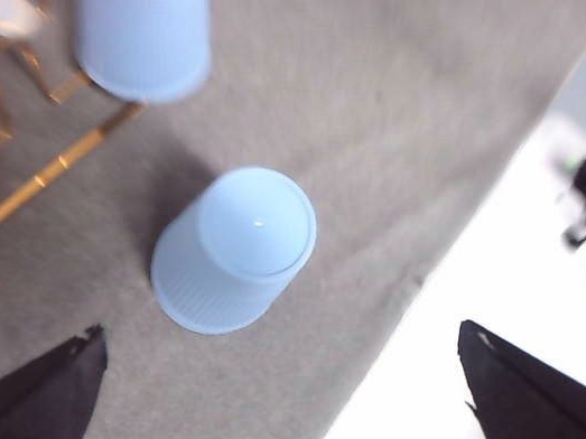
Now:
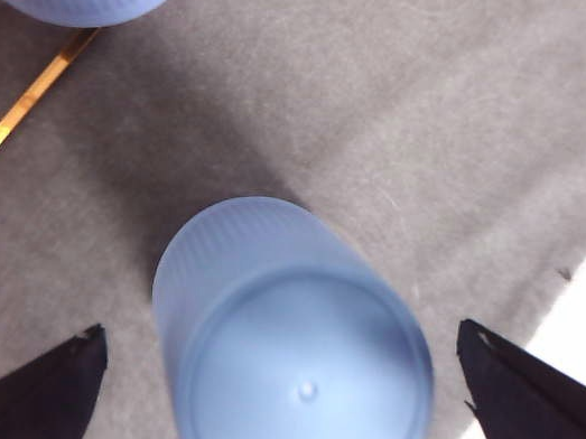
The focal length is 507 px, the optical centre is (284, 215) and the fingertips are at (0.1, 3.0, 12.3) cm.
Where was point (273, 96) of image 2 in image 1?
[235, 158]
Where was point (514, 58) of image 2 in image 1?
[378, 152]
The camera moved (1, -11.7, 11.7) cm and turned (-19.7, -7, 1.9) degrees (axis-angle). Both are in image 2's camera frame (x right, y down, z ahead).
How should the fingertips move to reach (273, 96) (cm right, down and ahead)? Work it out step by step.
Same point in image 1: (235, 158)
Lens distortion: small
Corrected for the turn = (235, 158) rotated by (19.7, 7, -1.9) degrees = (291, -32)
Disparity in y = -32 - 96 = -128 px
Pixels from centre = -32 - 215 = -247 px
Depth = (focal length · move down - pixels from centre · move ahead) / disparity = (507 · (-11.7) - (-247) · 11.7) / (-128) = (-5931.9 - (-2889.9)) / (-128) = -3042 / (-128) = 23.8 cm
Right of the camera = (x - centre x) · depth / focal length = (273 - 284) · 23.8 / 507 = -0.5 cm
Down from the camera = (y - centre y) · depth / focal length = (96 - 215) · 23.8 / 507 = -5.6 cm
Offset = (right, down, depth) - fingertips = (-0.5, -5.6, 23.8) - (0.1, 3.0, 12.3) = (-0.6, -8.6, 11.5) cm
Would closing now pinch that exact spot? no
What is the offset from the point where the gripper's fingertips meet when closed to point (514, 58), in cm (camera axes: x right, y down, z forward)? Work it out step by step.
Same point in image 1: (378, 152)
Lens distortion: small
Corrected for the turn = (378, 152) rotated by (19.7, 7, -1.9) degrees = (454, -52)
Disparity in y = -52 - 58 = -110 px
Pixels from centre = -52 - 215 = -267 px
Depth = (focal length · move down - pixels from centre · move ahead) / disparity = (507 · (-11.7) - (-267) · 11.7) / (-110) = (-5931.9 - (-3123.9)) / (-110) = -2808 / (-110) = 25.5 cm
Right of the camera = (x - centre x) · depth / focal length = (514 - 284) · 25.5 / 507 = 11.6 cm
Down from the camera = (y - centre y) · depth / focal length = (58 - 215) · 25.5 / 507 = -7.9 cm
Offset = (right, down, depth) - fingertips = (11.6, -7.9, 25.5) - (0.1, 3.0, 12.3) = (11.5, -10.9, 13.2) cm
Would closing now pinch that exact spot? no
